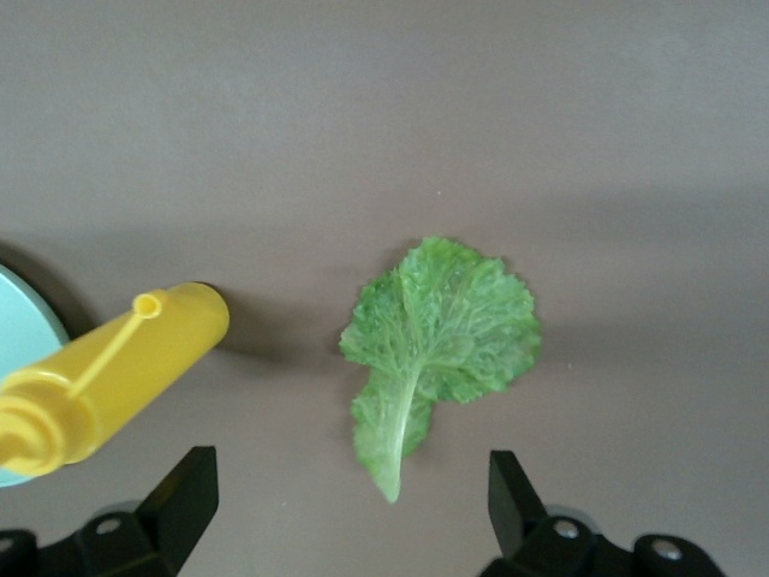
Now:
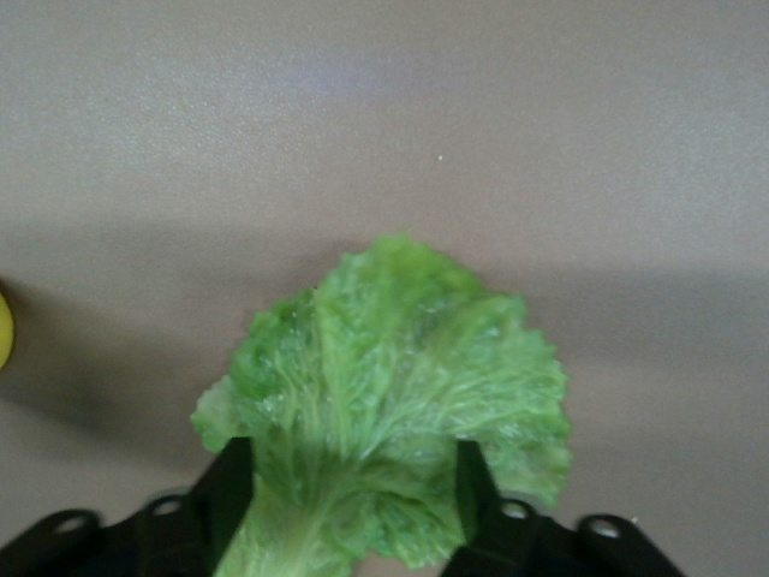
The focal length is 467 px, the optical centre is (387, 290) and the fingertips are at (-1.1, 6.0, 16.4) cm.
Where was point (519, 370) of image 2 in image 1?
[507, 297]
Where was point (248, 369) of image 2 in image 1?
[362, 318]
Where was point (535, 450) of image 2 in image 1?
[521, 339]
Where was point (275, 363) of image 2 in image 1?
[376, 313]
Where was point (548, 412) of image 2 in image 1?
[526, 318]
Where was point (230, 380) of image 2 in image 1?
[353, 325]
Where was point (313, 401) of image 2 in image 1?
[399, 329]
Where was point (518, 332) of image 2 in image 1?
[502, 276]
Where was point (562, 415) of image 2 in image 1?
[534, 318]
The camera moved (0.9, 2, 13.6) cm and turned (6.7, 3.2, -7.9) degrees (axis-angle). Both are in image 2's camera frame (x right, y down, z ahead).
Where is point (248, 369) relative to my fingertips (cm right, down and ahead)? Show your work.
In image 1: (362, 318)
Lens distortion: small
With the camera's turn undone = (362, 318) rotated by (-6.7, -3.2, 7.9) degrees = (328, 368)
Parallax in x = 328 - 248 = 80 px
Pixels from centre = 328 - 387 = -59 px
Depth = (focal length * move right - pixels from centre * move ahead) / parallax = (467 * 0.9 - (-59) * 13.6) / 80 = (420.3 - (-802.4)) / 80 = 1222.7 / 80 = 15.3 cm
Right of the camera = (x - centre x) * depth / focal length = (248 - 387) * 15.3 / 467 = -4.6 cm
Down from the camera = (y - centre y) * depth / focal length = (369 - 290) * 15.3 / 467 = 2.6 cm
From the fingertips = (right, down, depth) - fingertips = (-4.6, 2.6, 15.3) - (-1.1, 6.0, 16.4) = (-3.5, -3.4, -1.1) cm
Between the fingers? no
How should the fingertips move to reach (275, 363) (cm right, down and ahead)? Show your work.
In image 1: (376, 313)
Lens distortion: small
With the camera's turn undone = (376, 313) rotated by (-6.7, -3.2, 7.9) degrees = (343, 365)
Parallax in x = 343 - 275 = 68 px
Pixels from centre = 343 - 387 = -44 px
Depth = (focal length * move right - pixels from centre * move ahead) / parallax = (467 * 0.9 - (-44) * 13.6) / 68 = (420.3 - (-598.4)) / 68 = 1018.7 / 68 = 15.0 cm
Right of the camera = (x - centre x) * depth / focal length = (275 - 387) * 15.0 / 467 = -3.6 cm
Down from the camera = (y - centre y) * depth / focal length = (363 - 290) * 15.0 / 467 = 2.3 cm
From the fingertips = (right, down, depth) - fingertips = (-3.6, 2.3, 15.0) - (-1.1, 6.0, 16.4) = (-2.5, -3.7, -1.4) cm
Between the fingers? no
